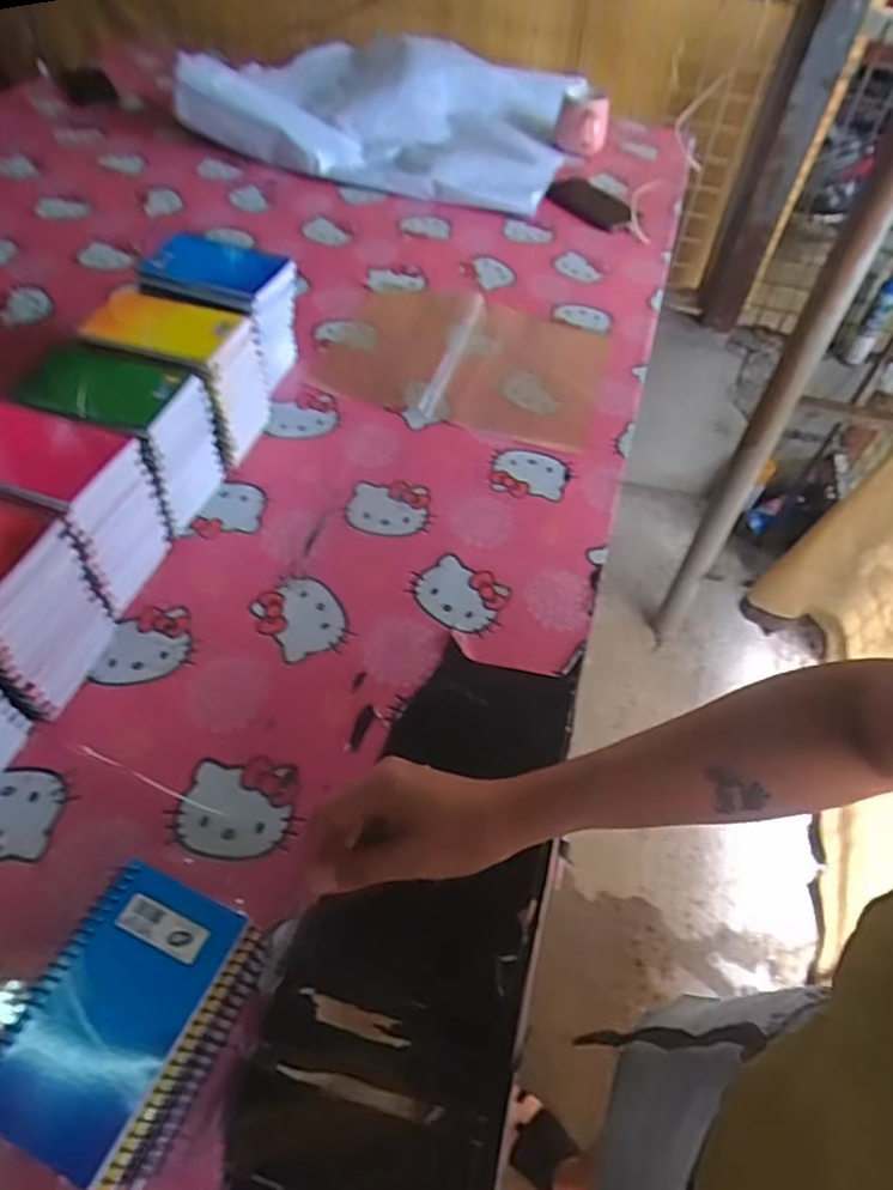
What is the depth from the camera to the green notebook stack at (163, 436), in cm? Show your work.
Edge pixels: (53, 349), (217, 492)
Physical size across the view ≈ 19.5 cm
Size in pixels = √((217 - 53)² + (492 - 349)²) = 218 px
Focal length ≈ 720 px
Depth = focal length · physical size / size in pixels = 720 · 19.5 / 218 = 64.4 cm
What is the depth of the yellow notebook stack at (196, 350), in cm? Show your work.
Edge pixels: (112, 293), (266, 424)
Physical size across the view ≈ 19.9 cm
Size in pixels = √((266 - 112)² + (424 - 293)²) = 202 px
Depth = focal length · physical size / size in pixels = 720 · 19.9 / 202 = 70.9 cm
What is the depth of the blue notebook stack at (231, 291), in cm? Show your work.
Edge pixels: (153, 251), (293, 365)
Physical size across the view ≈ 19.2 cm
Size in pixels = √((293 - 153)² + (365 - 251)²) = 181 px
Depth = focal length · physical size / size in pixels = 720 · 19.2 / 181 = 76.4 cm
